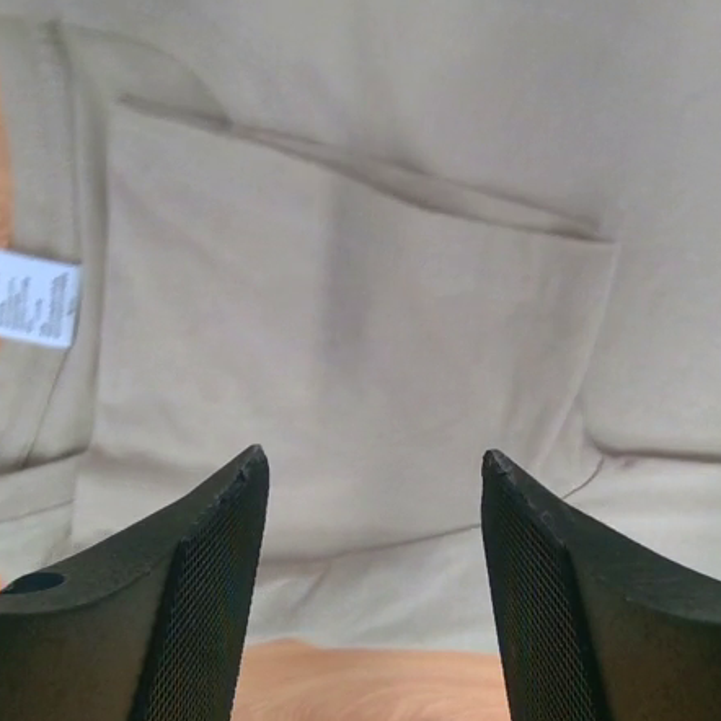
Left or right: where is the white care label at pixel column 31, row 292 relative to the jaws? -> Left.
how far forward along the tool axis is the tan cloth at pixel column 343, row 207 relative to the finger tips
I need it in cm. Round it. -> 11 centimetres.
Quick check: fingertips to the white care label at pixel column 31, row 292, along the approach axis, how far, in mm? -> 90 millimetres.
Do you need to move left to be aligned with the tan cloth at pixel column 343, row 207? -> Yes.
